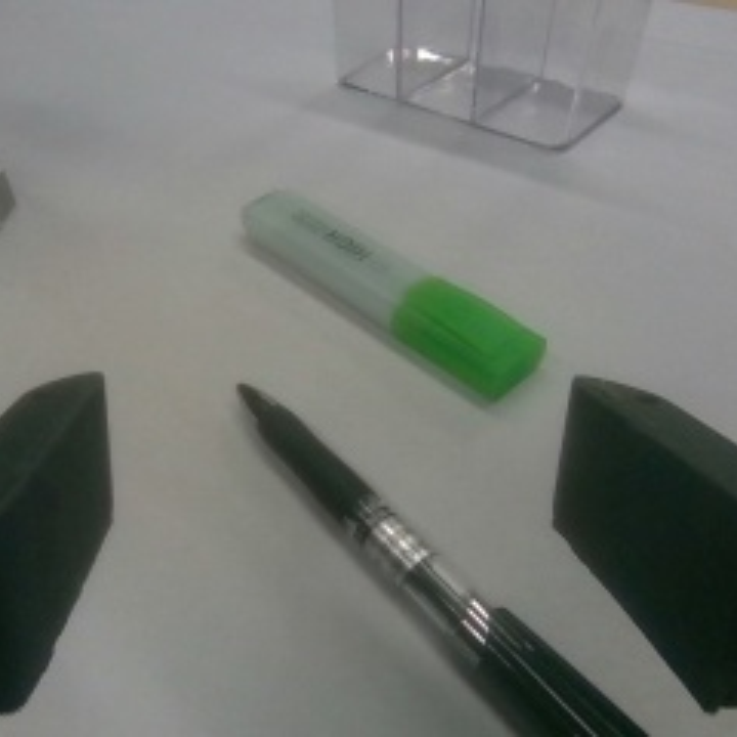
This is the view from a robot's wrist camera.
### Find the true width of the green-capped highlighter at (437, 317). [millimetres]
~22 mm.

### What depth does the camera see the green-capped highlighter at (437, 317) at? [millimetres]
~198 mm.

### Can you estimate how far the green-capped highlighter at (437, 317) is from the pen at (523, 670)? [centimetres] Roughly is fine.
~10 cm.

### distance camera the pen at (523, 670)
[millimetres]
~132 mm.

